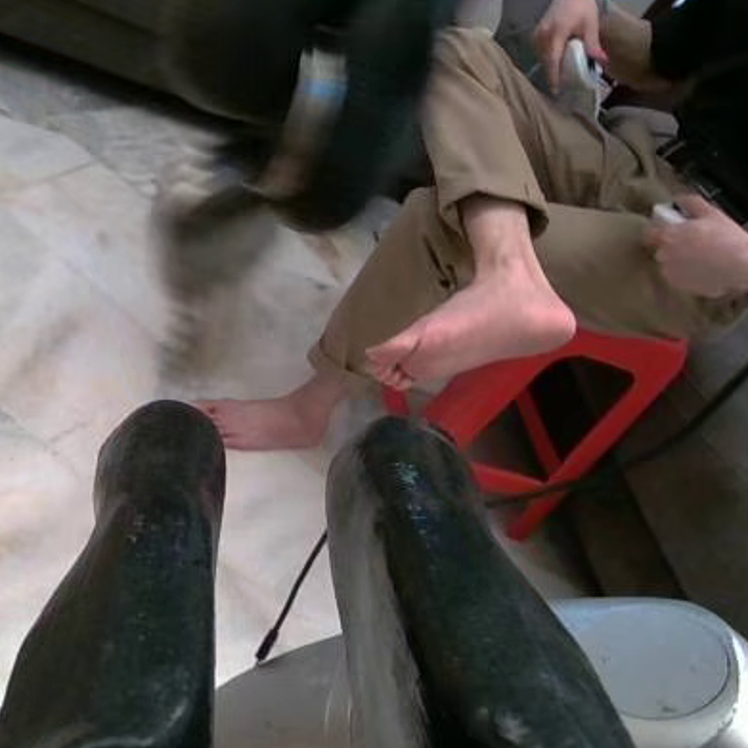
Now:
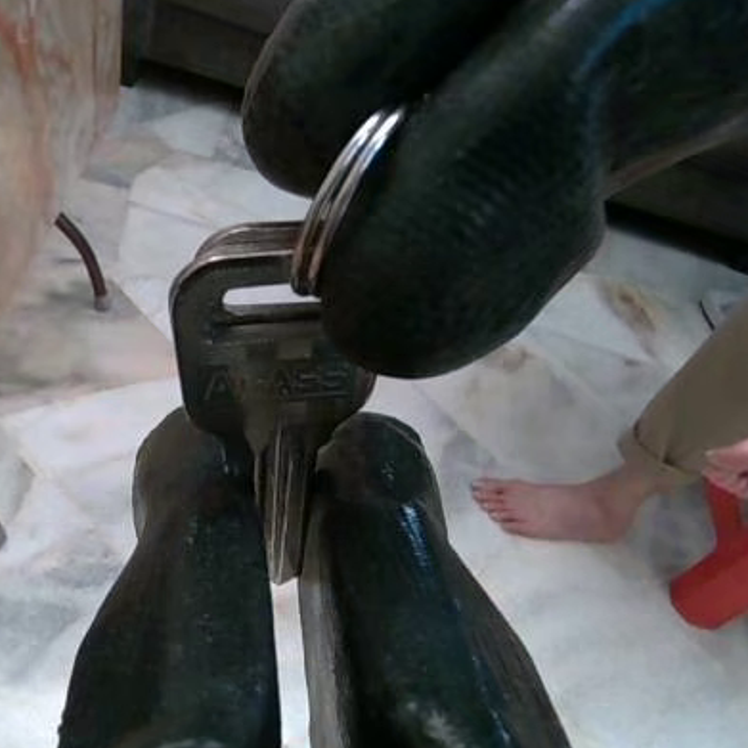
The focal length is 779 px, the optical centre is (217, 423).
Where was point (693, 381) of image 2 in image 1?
[363, 295]
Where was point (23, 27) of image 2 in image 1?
out of view
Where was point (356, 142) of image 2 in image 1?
moved
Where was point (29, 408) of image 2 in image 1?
out of view
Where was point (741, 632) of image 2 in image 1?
hidden
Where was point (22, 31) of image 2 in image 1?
out of view
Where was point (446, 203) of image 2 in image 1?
moved
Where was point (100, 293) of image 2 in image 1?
out of view
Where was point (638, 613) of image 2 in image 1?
hidden
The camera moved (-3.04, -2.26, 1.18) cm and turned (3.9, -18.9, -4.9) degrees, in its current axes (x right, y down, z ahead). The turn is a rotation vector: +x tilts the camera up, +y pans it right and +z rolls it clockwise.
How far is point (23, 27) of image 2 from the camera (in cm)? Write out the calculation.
Match in image 1: out of view, so can't triangulate
Depth ≈ 75.4 cm
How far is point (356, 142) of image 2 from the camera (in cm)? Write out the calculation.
Match in image 1: it moved, so can't triangulate
Depth ≈ 7.4 cm
